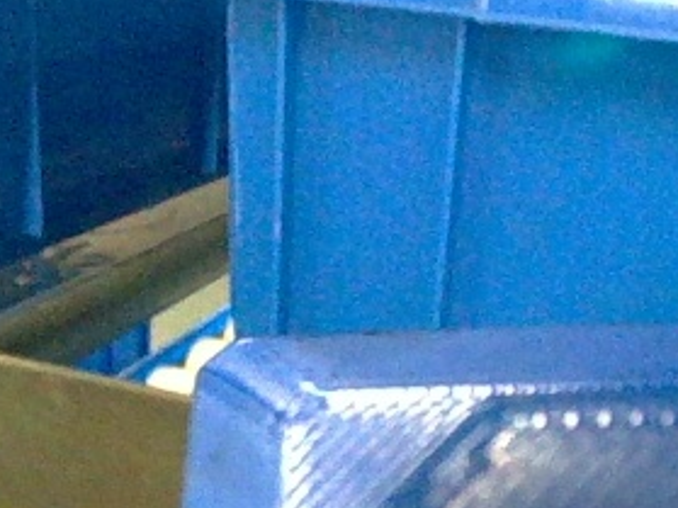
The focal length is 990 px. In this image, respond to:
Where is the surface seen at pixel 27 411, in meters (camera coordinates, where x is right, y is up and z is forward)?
(-0.114, -0.059, 0.379)

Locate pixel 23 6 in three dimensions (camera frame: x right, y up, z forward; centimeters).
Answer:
(-14.4, 11.4, 48.4)

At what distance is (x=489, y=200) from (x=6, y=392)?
0.193 m

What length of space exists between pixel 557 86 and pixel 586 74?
11mm

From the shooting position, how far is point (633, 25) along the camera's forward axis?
0.997 ft

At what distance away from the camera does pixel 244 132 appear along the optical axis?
38.0cm

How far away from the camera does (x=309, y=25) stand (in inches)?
14.36

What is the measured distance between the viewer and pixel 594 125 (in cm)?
33.3

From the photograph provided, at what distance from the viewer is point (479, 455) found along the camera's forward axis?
0.222 feet

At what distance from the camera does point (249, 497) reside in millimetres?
72

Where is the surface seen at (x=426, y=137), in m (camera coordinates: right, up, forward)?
(0.032, 0.042, 0.359)

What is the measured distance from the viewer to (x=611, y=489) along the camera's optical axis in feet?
0.211

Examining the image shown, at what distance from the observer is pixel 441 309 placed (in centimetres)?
37.6

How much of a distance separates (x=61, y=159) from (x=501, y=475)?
1.614ft

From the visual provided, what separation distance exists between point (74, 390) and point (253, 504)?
316 mm

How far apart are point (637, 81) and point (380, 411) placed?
278 mm

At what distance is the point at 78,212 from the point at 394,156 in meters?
0.257

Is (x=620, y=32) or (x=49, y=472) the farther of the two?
(x=49, y=472)

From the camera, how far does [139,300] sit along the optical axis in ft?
1.784
